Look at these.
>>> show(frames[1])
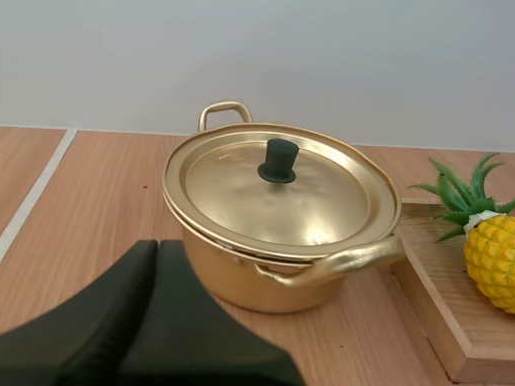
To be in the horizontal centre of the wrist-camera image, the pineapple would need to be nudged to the left.
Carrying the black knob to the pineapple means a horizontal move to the right in the frame.
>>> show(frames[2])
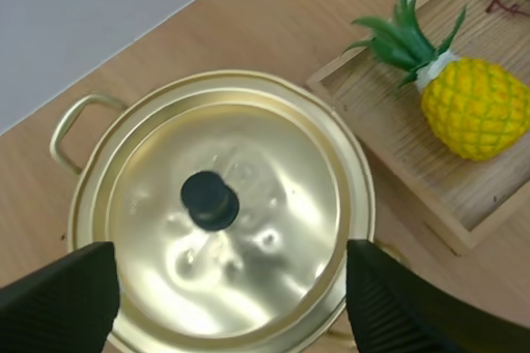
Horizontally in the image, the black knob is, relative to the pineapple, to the left.
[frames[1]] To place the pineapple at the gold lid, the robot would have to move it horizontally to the left in the image.
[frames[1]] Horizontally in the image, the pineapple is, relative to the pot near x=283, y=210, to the right.
